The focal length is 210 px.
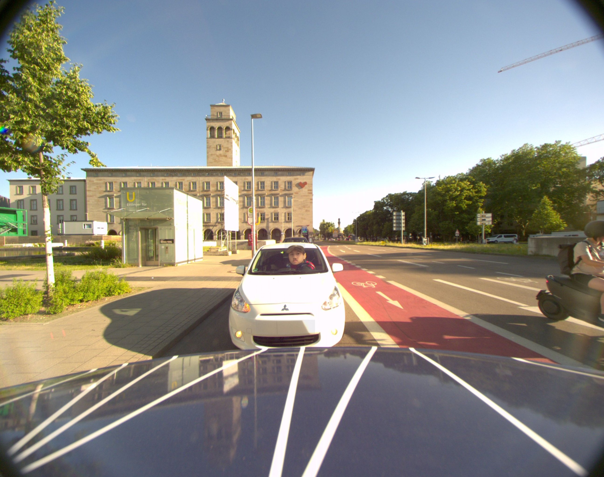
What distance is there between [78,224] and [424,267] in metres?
62.9

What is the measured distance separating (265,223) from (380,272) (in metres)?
48.4

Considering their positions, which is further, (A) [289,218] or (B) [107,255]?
(A) [289,218]

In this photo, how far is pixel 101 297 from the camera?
5315 mm

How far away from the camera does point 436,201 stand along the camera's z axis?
181 feet

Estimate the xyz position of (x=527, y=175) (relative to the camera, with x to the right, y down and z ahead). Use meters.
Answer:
(56.65, -16.55, 53.44)

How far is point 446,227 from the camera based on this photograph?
51.3m

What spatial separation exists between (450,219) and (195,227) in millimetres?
62048

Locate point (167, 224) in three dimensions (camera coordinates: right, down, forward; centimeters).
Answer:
(-719, -87, 1128)

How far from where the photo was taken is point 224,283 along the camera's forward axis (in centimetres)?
766

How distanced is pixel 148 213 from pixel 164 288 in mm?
6442

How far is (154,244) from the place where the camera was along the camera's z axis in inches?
463

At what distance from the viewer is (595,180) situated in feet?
186

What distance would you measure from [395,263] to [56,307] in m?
13.5

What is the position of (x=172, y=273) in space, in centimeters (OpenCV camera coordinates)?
(-601, 151, 974)

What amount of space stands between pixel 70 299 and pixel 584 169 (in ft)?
295

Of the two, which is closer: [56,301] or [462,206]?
[56,301]

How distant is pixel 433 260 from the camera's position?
13650 mm

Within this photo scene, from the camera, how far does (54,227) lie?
5835cm

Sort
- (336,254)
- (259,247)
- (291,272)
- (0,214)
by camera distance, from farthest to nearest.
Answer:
1. (0,214)
2. (259,247)
3. (336,254)
4. (291,272)

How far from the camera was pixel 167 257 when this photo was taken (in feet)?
37.1

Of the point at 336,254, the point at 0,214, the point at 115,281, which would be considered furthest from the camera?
the point at 0,214

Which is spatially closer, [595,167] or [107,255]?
[107,255]
